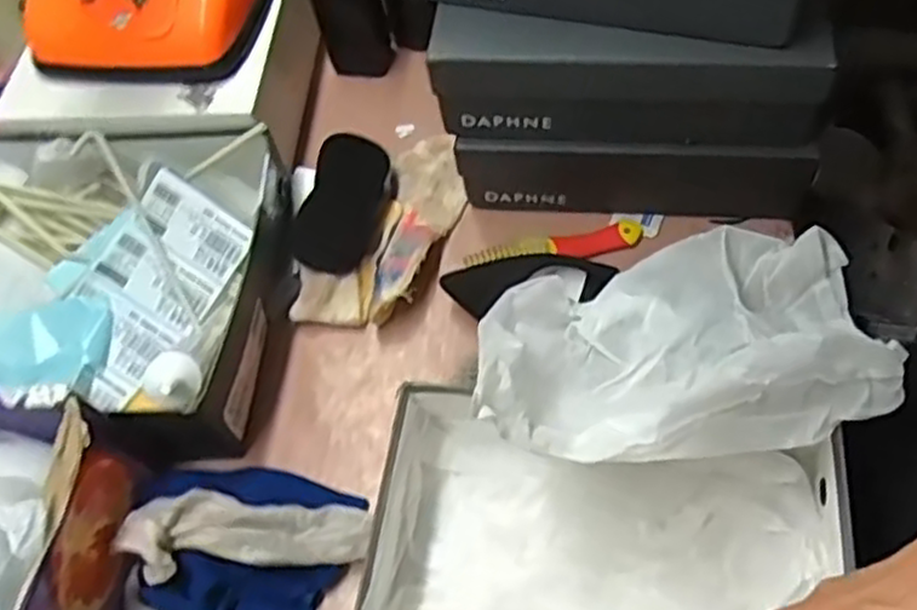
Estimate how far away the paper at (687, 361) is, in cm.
53.6
